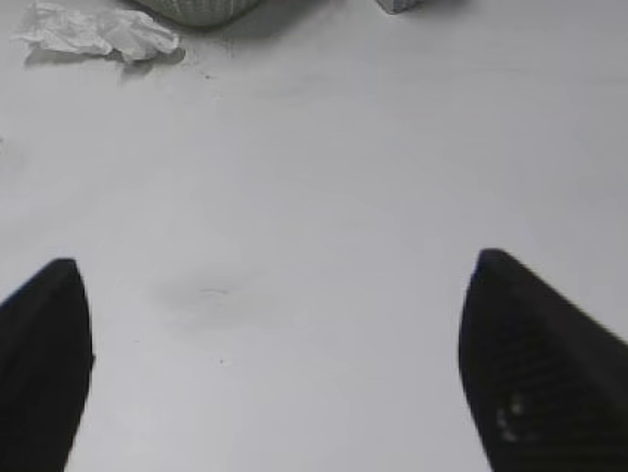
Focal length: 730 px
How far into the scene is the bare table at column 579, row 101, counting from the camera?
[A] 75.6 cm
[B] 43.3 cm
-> B
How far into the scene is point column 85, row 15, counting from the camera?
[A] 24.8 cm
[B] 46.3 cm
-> B
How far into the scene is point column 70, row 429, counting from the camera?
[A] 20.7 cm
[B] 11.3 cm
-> B
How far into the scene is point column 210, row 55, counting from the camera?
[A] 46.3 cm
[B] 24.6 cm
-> A
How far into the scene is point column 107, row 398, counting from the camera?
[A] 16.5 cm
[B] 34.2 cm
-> B
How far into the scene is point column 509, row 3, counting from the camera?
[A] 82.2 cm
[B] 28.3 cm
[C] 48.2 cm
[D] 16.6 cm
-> C
